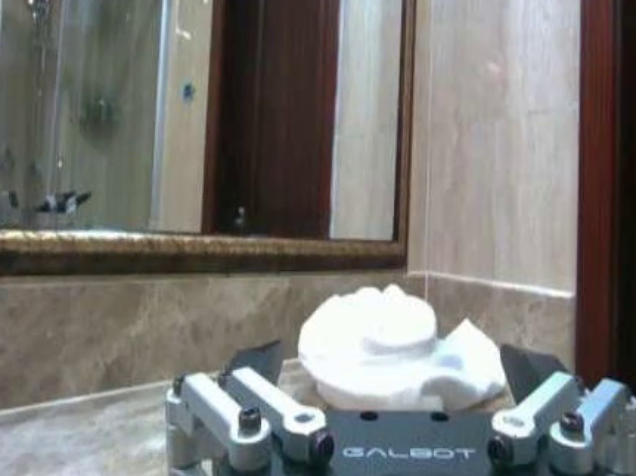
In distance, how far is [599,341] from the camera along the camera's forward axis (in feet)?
2.80

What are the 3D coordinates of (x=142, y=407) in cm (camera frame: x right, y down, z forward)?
(-22.4, 16.3, 66.0)

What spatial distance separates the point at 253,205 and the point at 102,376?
3.974 feet

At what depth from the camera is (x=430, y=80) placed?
119.2cm

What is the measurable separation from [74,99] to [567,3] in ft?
7.49

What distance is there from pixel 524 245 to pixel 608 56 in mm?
328

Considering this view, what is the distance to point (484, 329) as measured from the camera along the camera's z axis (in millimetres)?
1043

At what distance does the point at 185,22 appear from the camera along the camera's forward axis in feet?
7.21

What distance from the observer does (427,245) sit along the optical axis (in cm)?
118.4

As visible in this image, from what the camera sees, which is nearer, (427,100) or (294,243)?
(294,243)

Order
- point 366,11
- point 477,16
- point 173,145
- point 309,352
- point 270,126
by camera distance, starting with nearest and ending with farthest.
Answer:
point 309,352, point 477,16, point 366,11, point 270,126, point 173,145

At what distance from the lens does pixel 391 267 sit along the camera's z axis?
1.09 m

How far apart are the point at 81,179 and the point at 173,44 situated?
0.71 meters

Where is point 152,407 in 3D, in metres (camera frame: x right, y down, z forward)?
(-0.212, 0.164, 0.661)

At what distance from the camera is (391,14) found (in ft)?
4.17

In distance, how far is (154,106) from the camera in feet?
7.74

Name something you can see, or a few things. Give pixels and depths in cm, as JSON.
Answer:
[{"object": "towel", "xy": [393, 352], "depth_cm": 67.2}]

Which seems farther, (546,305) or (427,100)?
(427,100)
